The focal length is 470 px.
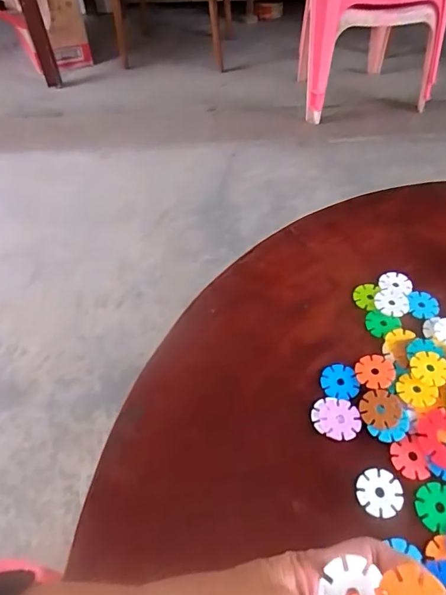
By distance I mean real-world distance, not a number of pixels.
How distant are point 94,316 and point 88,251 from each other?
251 mm

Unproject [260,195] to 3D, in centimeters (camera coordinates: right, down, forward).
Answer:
(11.2, -30.5, 134.8)

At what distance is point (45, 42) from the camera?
1723 mm

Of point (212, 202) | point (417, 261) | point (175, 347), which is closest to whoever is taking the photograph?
point (175, 347)

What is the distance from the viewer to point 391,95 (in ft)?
5.388

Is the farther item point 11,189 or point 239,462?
point 11,189

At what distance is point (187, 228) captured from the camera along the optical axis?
4.189ft

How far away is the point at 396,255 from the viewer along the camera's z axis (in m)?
0.473

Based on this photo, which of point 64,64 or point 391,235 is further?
point 64,64

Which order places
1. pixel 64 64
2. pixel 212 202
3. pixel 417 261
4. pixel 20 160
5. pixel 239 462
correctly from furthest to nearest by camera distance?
pixel 64 64 > pixel 20 160 > pixel 212 202 > pixel 417 261 > pixel 239 462

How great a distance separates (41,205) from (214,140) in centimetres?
57.6

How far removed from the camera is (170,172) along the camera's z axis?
1483mm

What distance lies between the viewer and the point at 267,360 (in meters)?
0.405

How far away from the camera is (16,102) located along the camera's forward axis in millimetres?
1735

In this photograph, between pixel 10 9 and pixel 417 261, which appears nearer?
pixel 417 261

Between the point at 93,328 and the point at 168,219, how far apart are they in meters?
0.384

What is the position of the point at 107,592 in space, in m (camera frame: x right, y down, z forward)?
(-0.049, 0.128, 0.225)

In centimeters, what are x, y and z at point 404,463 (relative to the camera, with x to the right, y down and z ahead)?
(13.3, 12.0, 34.3)

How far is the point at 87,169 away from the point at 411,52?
1281 mm

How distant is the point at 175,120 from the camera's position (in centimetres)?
166.8

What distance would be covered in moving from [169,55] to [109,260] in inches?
47.50

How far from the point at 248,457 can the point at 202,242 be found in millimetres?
932

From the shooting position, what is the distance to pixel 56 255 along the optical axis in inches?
50.65
